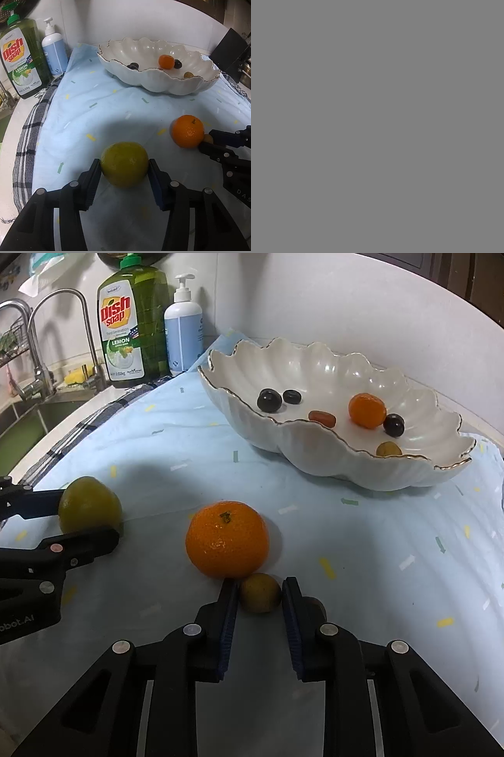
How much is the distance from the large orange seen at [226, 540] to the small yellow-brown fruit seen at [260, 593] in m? Approximately 0.032 m
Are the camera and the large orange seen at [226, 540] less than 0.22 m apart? Yep
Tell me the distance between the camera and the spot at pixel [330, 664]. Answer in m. Approximately 0.059 m
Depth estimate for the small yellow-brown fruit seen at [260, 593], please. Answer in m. Approximately 0.115 m
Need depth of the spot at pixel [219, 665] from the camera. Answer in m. Approximately 0.061 m
